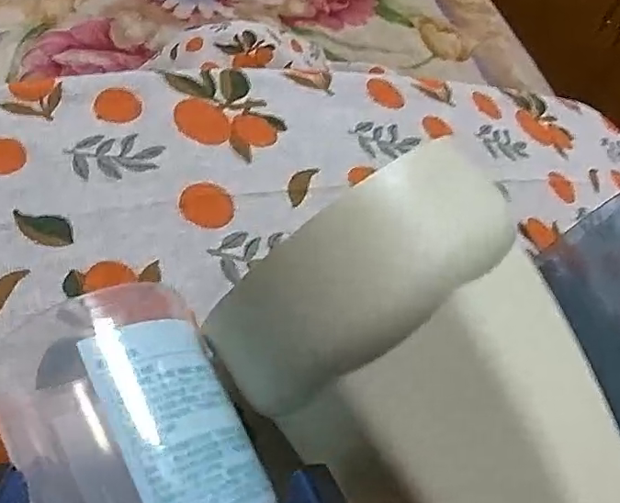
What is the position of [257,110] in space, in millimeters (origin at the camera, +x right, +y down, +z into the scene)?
(-21, -63, 246)

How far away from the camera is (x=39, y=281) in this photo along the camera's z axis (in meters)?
0.170

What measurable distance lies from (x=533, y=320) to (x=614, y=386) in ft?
0.357

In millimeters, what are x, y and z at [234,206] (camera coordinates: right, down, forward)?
(-28, -17, 212)

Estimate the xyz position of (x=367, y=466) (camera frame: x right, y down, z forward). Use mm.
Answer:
(14, 46, 118)

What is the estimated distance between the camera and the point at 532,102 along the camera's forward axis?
1.108 ft

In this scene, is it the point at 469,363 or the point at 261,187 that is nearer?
the point at 469,363

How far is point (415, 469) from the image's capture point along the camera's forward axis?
113mm

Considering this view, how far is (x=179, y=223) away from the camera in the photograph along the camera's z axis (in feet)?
0.656

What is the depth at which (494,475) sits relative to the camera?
110 millimetres

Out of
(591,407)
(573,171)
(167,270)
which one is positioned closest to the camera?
(591,407)

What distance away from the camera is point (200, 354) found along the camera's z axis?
4.90 inches

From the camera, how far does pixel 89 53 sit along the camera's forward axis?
61.0 centimetres

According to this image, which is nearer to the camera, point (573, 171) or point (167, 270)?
point (167, 270)

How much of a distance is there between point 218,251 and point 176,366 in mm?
86

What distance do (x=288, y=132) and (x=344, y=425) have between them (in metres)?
0.155

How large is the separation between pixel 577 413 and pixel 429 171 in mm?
65

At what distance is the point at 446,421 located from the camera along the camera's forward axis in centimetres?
11.2

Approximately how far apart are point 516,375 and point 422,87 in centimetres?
21.9

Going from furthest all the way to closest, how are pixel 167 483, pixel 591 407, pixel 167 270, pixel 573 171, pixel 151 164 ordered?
pixel 573 171
pixel 151 164
pixel 167 270
pixel 591 407
pixel 167 483

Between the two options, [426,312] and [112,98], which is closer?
[426,312]

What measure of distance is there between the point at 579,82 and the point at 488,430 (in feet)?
5.106

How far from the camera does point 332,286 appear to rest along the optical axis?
112 millimetres
